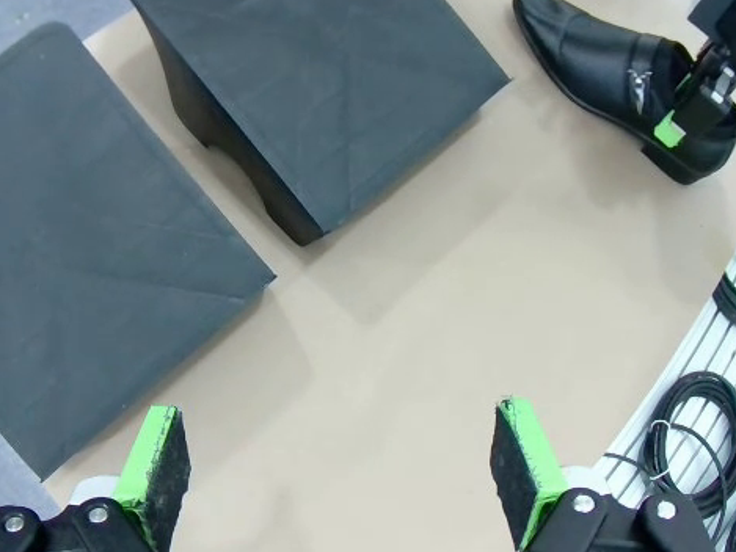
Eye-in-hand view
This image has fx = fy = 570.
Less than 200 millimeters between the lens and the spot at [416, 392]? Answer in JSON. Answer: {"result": false}
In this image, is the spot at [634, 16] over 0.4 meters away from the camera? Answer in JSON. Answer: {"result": true}
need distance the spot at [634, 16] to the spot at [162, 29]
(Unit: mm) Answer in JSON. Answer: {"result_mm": 546}
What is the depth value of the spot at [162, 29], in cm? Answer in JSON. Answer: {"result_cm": 36.2}
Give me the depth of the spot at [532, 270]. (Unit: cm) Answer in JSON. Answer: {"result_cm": 47.5}
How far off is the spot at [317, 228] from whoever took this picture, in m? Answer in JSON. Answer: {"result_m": 0.396}
